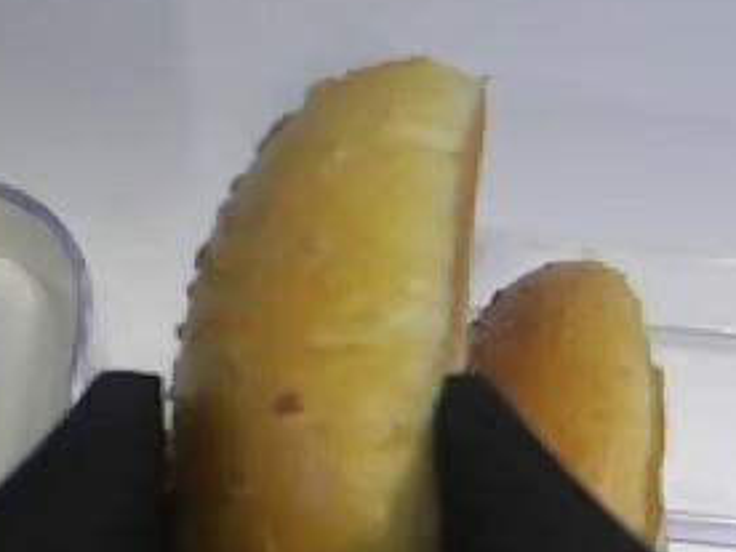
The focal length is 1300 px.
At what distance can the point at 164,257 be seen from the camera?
315 mm

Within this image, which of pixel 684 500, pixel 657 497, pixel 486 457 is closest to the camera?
pixel 486 457

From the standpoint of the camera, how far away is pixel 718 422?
31.5cm

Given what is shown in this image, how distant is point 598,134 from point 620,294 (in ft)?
0.355

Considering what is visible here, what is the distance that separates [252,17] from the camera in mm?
333

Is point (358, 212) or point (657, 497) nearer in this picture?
point (358, 212)

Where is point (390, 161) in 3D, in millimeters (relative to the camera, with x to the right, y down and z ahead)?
(2, -11, 120)

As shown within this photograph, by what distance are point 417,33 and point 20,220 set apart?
11.3 cm

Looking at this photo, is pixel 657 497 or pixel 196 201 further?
pixel 196 201

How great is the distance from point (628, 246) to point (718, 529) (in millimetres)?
69

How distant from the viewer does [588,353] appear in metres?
0.219

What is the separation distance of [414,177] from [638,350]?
0.369ft

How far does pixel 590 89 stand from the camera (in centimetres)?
33.4

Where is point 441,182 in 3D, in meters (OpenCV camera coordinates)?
(0.007, -0.009, 0.120)

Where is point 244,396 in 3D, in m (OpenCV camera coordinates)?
(-0.010, 0.010, 0.108)

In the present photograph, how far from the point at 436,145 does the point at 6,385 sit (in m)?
0.205

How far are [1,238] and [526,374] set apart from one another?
5.58 inches

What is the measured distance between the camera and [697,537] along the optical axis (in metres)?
0.307

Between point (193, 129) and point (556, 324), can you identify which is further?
point (193, 129)

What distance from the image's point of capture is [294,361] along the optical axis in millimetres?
107

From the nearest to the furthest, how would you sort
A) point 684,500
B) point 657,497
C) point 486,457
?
point 486,457
point 657,497
point 684,500

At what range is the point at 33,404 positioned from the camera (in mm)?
302

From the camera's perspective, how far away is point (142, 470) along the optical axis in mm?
104
